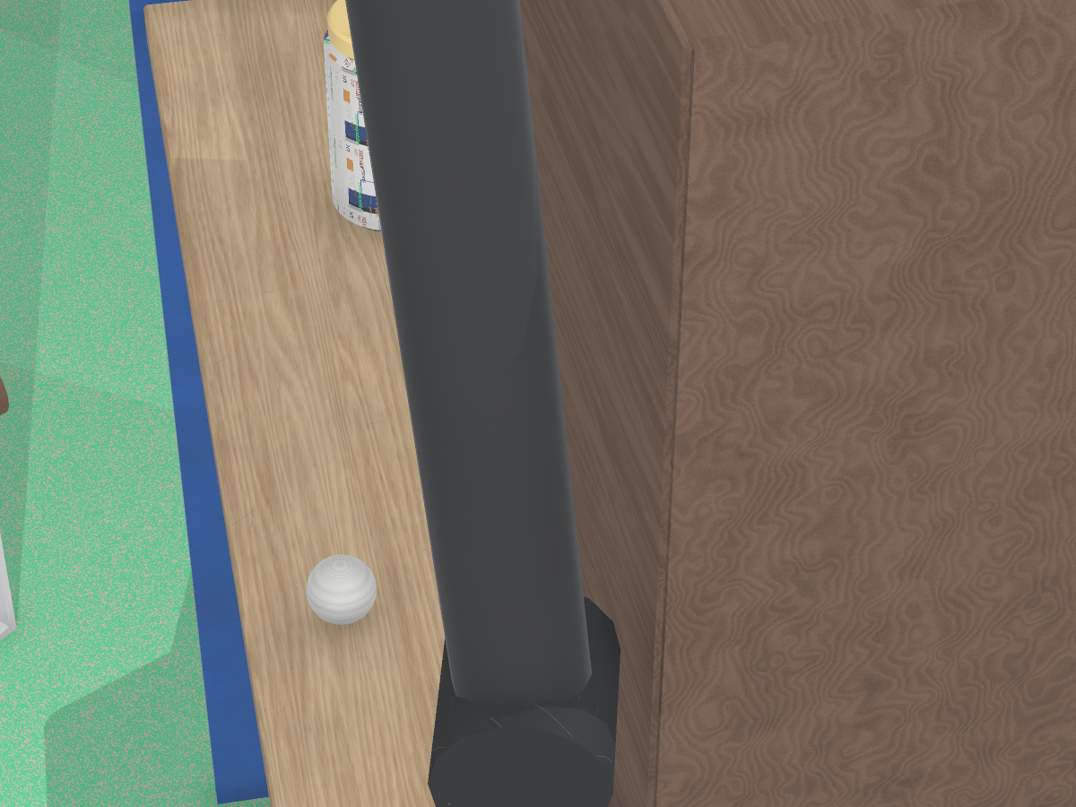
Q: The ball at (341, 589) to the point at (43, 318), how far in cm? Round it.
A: 173 centimetres
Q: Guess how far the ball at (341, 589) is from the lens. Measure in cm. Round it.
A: 154 centimetres
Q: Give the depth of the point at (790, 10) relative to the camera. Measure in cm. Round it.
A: 109 centimetres
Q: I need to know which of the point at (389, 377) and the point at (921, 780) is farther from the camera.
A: The point at (389, 377)
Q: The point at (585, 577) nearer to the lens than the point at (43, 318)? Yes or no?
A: Yes
